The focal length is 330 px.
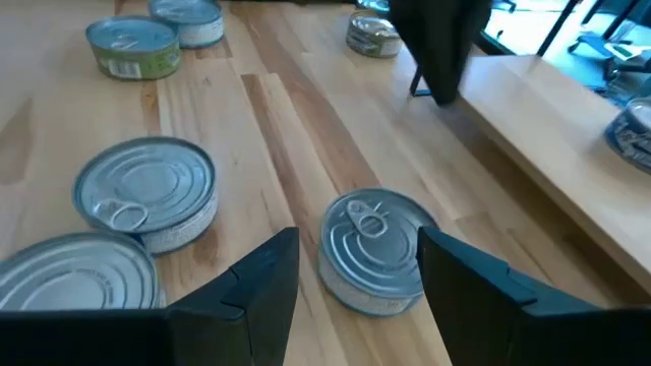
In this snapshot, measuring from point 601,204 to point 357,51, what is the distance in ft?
1.127

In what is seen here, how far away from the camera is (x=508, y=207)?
1.006ft

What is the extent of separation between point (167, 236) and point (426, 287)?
170mm

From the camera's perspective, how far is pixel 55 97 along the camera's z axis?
1.002 feet

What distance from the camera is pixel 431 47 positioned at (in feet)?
0.672

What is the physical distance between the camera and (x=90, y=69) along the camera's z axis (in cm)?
34.1

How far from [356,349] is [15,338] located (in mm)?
191

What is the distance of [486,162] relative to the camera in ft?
1.143

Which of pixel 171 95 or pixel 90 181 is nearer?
pixel 90 181

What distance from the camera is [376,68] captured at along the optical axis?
44.8 cm

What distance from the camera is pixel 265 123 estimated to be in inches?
13.02

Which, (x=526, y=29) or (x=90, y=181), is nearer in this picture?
(x=90, y=181)

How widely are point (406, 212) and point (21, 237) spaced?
255 millimetres

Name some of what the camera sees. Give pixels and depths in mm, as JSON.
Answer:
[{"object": "silver-lidded tin", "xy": [375, 247], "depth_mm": 216}]

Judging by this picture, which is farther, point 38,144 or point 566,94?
point 566,94

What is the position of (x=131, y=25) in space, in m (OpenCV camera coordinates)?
(-0.217, -0.171, 0.354)

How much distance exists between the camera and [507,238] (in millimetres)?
281

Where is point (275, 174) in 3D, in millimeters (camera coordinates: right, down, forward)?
(-49, -8, 285)
